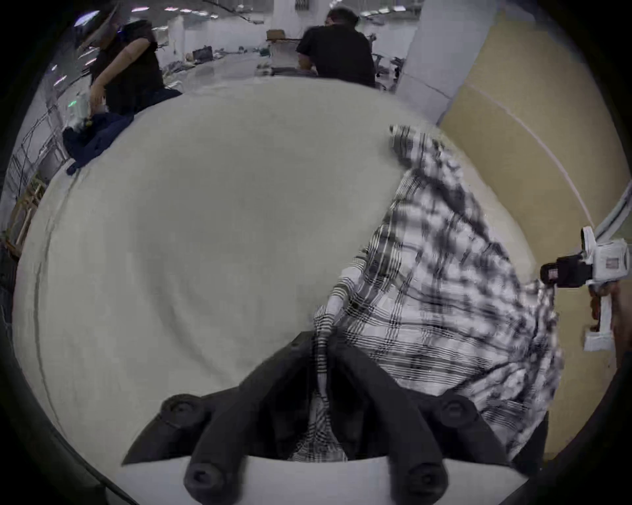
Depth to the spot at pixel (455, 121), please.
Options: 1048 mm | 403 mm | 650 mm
650 mm
